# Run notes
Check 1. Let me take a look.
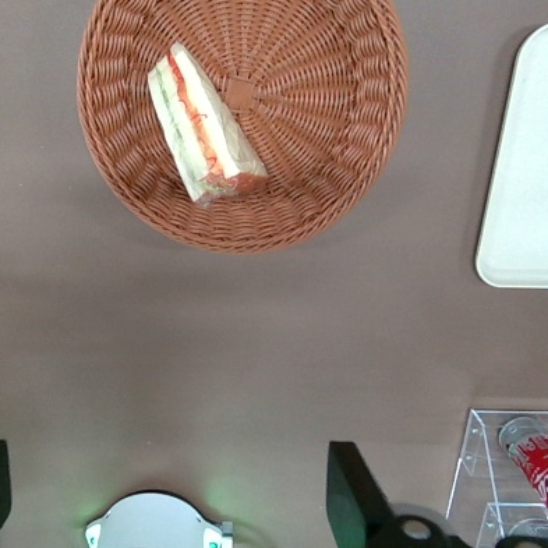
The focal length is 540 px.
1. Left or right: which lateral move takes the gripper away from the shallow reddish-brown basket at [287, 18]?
Left.
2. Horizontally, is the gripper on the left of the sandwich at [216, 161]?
Yes.
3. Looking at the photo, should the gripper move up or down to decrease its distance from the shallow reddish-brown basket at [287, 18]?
Up.
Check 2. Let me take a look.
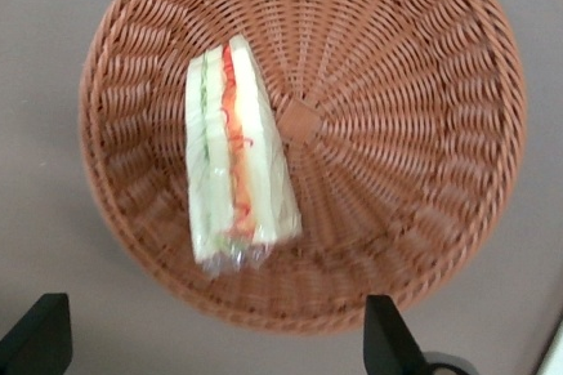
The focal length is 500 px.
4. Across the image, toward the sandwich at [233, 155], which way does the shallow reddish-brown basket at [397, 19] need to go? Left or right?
Left.
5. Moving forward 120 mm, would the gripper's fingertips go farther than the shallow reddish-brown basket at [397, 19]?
No.
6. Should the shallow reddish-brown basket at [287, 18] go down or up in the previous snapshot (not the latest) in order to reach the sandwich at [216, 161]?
Down.
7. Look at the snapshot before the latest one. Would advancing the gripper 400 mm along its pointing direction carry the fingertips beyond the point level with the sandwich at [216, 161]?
Yes.
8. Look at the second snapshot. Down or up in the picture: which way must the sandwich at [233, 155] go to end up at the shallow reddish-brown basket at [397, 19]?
Up.
